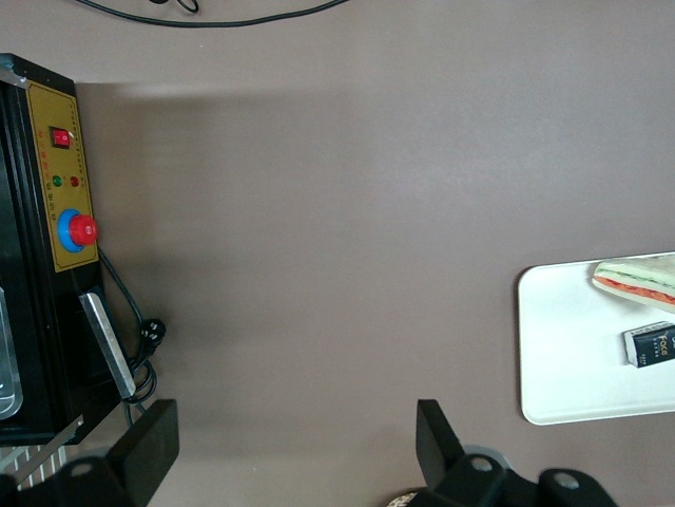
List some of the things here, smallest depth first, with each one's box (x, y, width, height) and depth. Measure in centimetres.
1. metal wire rack: [0, 416, 83, 75]; 40.8 cm
2. sandwich: [592, 255, 83, 58]; 53.2 cm
3. black power cord: [99, 247, 67, 180]; 56.5 cm
4. small black box: [623, 321, 52, 47]; 58.8 cm
5. white rectangular tray: [518, 261, 157, 164]; 61.9 cm

